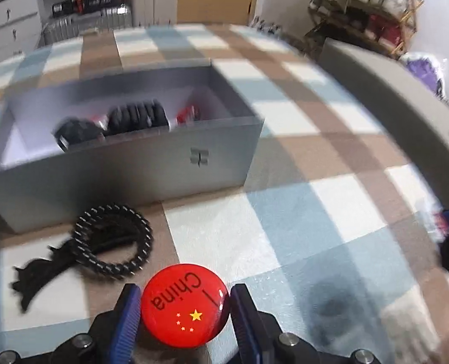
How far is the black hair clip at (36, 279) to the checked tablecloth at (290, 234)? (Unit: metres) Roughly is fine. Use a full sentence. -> The straight-line distance between the black hair clip at (36, 279) and the checked tablecloth at (290, 234) is 0.18 m.
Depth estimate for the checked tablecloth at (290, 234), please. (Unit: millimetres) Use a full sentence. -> Along the camera's viewing axis, the checked tablecloth at (290, 234) is 186 mm out.
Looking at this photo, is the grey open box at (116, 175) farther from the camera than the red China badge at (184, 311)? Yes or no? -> Yes
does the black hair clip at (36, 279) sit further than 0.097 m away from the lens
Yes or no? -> Yes
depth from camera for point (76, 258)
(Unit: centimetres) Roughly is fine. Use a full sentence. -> The range from the camera to point (76, 258) is 13 cm.
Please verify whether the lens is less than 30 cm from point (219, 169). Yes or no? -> Yes
